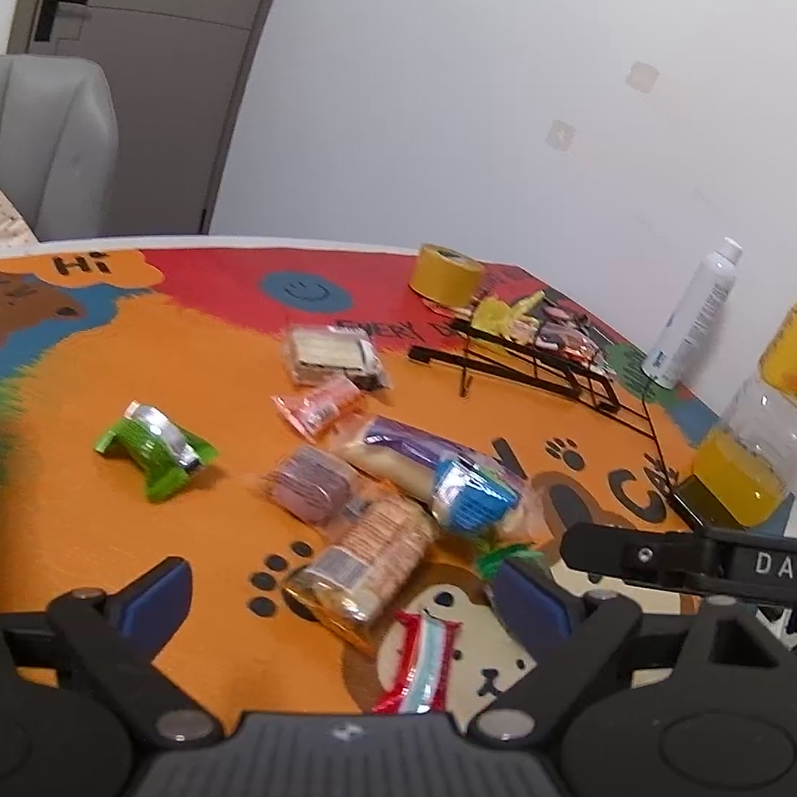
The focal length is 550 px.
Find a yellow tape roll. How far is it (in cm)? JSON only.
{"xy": [444, 274], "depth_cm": 60.1}
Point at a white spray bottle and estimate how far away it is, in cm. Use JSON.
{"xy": [694, 315], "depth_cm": 62.8}
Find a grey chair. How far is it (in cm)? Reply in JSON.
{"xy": [6, 142], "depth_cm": 76.2}
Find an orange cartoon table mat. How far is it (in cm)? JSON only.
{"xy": [219, 532], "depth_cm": 27.6}
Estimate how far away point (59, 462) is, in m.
0.274
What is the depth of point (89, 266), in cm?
45.7
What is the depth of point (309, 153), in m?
1.467
